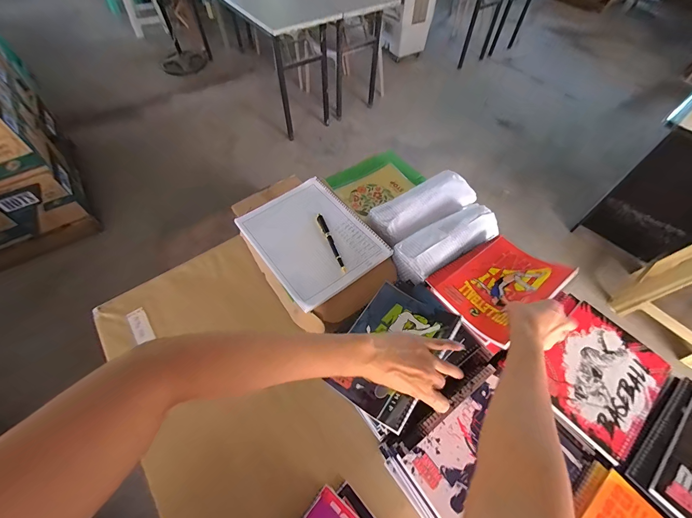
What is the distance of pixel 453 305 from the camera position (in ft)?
1.74

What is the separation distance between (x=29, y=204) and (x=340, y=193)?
1.99 meters

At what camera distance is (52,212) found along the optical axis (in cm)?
181.0

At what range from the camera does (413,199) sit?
0.69m

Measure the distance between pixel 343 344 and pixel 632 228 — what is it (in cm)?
233.2

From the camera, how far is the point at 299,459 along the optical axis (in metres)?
0.53

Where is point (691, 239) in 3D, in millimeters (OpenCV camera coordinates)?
(1968, -114, 1733)

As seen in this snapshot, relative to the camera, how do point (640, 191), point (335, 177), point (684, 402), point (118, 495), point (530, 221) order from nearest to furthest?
point (684, 402)
point (335, 177)
point (118, 495)
point (640, 191)
point (530, 221)

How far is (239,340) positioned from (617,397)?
54.6cm

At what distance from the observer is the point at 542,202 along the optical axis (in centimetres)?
225.9

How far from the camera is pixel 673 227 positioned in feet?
5.72

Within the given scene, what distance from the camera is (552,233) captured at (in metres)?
2.18

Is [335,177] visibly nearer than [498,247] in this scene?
No

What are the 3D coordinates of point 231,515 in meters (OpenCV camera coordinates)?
(-0.180, 0.405, 0.480)

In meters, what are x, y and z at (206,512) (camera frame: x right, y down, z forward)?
(-0.215, 0.391, 0.469)

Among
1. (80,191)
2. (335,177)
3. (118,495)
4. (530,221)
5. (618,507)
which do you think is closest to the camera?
(618,507)

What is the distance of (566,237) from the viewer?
83.89 inches

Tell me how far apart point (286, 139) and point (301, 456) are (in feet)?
8.39

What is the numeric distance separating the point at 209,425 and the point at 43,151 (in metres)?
2.31

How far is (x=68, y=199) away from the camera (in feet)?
5.89

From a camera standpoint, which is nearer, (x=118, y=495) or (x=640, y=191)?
(x=118, y=495)

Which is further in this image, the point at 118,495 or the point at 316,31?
the point at 316,31

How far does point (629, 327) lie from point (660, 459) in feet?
5.62
